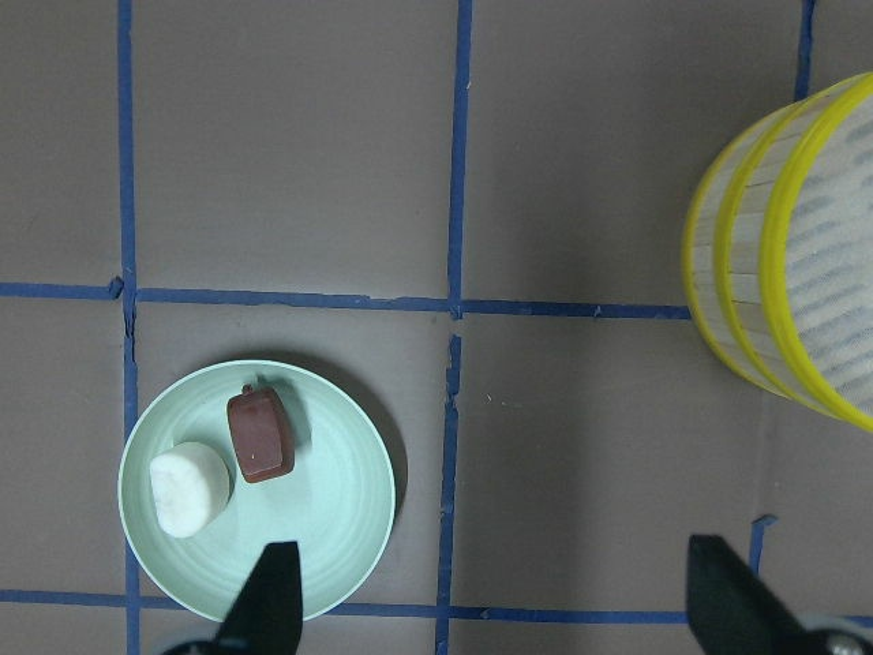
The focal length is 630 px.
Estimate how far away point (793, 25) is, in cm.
45.2
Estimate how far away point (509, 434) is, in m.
0.48
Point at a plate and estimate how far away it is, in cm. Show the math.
Position in the image: (332, 505)
Opposite edges: (119, 490), (394, 490)
Apparent size = 394 - 119 = 275 px
Real size ~ 20.0 cm
Depth = focal length * real size / apparent size = 630 * 20.0 / 275 = 45.8 cm
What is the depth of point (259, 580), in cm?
12.8
